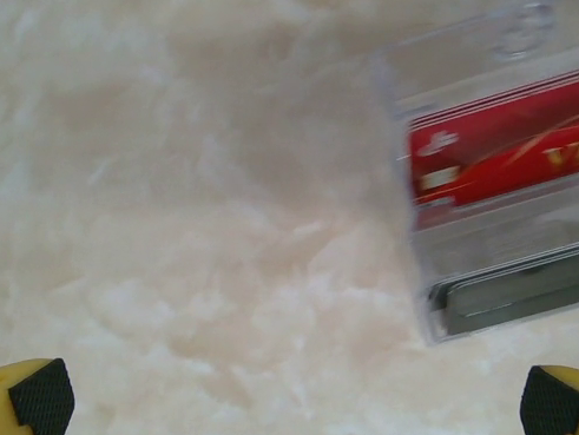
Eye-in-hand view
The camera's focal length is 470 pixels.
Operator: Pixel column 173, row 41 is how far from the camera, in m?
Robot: Roughly 0.257 m.
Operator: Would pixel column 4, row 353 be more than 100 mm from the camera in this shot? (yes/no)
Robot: Yes.
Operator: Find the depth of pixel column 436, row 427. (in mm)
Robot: Looks like 209 mm.
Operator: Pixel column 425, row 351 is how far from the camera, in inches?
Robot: That's 8.5 in.
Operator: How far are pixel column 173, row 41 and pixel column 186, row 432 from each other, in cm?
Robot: Somewhere around 20.5 cm.
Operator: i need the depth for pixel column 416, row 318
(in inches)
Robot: About 8.6 in.
